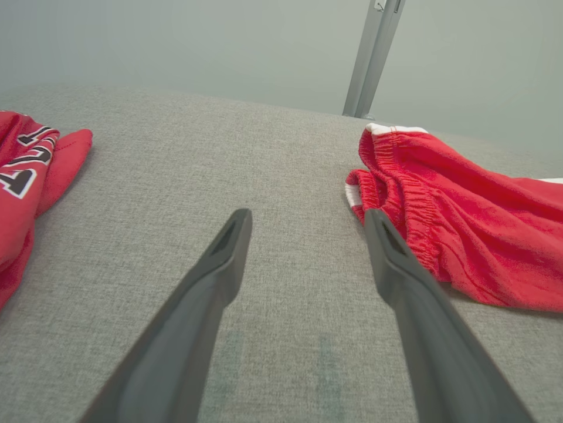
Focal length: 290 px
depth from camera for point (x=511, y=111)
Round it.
Around 0.67 metres
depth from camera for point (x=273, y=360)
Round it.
Around 0.14 metres
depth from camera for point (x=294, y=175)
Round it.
Around 0.25 metres
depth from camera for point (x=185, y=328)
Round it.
Around 0.07 metres
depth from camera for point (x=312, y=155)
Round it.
Around 0.28 metres
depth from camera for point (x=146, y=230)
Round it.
Around 0.19 metres
